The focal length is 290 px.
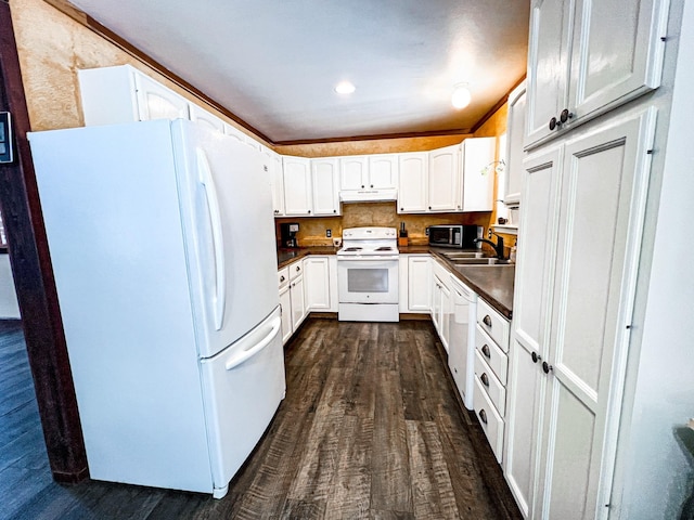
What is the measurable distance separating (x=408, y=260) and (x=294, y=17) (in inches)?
98.9

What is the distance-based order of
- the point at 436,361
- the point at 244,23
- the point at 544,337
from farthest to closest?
the point at 436,361 → the point at 244,23 → the point at 544,337

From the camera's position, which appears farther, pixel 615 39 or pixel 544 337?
pixel 544 337

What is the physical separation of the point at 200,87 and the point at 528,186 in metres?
2.54

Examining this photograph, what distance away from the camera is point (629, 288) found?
636mm

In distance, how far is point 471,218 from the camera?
378 centimetres

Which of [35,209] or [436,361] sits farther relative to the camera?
[436,361]

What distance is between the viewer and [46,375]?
1407mm

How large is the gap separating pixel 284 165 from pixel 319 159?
0.44m

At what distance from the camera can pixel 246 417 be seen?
61.2 inches

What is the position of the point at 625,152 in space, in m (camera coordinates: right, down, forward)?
(0.61, -0.24, 0.64)

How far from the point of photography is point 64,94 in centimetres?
148

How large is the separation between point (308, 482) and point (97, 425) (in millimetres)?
1068

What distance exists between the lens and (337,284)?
3.63 metres

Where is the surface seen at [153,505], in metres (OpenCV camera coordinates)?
(-0.90, 1.14, 1.37)

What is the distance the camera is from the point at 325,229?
420 centimetres

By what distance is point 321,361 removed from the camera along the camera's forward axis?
2.67 metres

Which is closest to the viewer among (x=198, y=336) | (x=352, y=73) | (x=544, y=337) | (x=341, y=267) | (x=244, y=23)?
(x=544, y=337)

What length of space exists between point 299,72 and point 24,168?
1695 mm

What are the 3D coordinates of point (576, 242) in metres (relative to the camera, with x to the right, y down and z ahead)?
(0.65, -0.05, 0.83)

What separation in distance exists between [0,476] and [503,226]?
3505mm

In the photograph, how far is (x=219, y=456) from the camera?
137cm

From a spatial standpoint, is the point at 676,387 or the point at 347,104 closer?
the point at 676,387
